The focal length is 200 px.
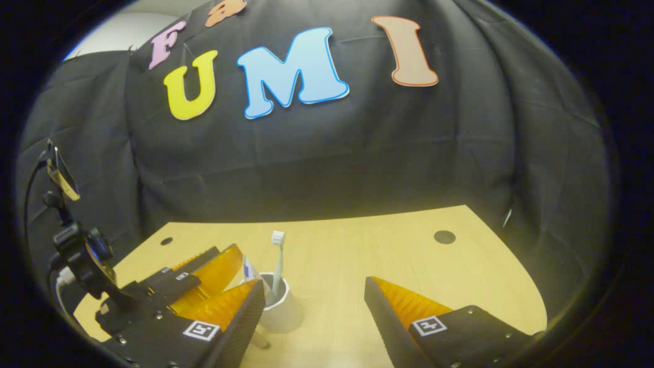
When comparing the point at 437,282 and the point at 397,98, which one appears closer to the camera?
the point at 437,282

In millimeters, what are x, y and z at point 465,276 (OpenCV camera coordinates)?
(260, 184, 258)

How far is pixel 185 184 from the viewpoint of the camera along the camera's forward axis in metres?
0.690

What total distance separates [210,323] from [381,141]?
558 millimetres

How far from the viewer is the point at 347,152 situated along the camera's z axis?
0.558 metres

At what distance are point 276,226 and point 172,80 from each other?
87.2cm

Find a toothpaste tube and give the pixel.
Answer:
[251, 271]

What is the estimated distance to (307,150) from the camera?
57.5cm

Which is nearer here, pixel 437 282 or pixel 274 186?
pixel 437 282

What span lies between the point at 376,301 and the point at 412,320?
1.53 inches

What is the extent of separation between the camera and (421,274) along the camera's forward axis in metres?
0.299

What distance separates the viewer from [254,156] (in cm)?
61.1

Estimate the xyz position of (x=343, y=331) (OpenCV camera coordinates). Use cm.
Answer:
(3.0, 24.3, 21.3)

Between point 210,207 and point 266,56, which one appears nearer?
point 266,56

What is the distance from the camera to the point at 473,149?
1.585 feet

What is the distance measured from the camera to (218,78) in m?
0.548

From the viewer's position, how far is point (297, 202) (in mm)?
638

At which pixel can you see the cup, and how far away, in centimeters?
(281,311), 19.7 centimeters

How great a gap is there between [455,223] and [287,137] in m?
0.544
